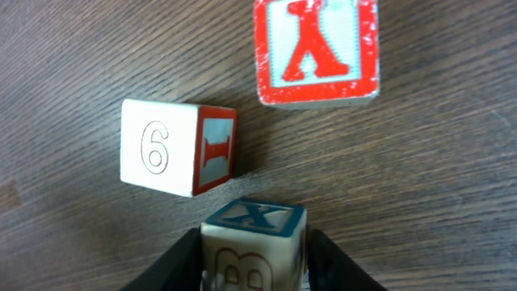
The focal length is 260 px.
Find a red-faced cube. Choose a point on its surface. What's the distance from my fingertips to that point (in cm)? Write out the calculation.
Where the fingertips would meet: pixel (255, 241), depth: about 9.5 cm
Red-faced cube: pixel (317, 40), depth: about 6.6 cm
Forward = object depth - fingertip depth = 6.6 - 9.5 = -2.9 cm
Right of the fingertips: about 1.6 cm
Down from the fingertips: about -6.1 cm
Straight-line distance = sqrt(forward^2 + right^2 + down^2) = sqrt((-2.9)^2 + 1.6^2 + (-6.1)^2) = 6.9 cm
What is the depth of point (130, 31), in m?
0.123
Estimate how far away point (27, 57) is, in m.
0.151
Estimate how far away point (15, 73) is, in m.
0.155
